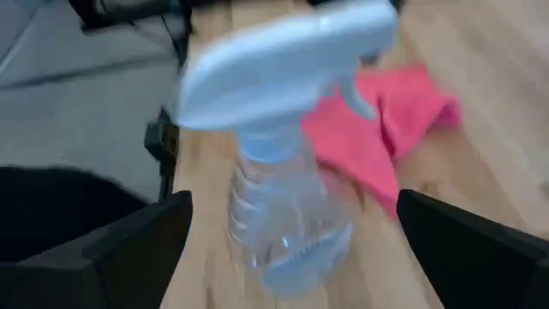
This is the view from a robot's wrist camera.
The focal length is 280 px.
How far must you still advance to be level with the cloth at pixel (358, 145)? 25.7 centimetres
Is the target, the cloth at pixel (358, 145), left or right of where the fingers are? Right
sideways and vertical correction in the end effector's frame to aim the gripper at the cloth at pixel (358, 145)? 10.2 centimetres right, then 6.2 centimetres down
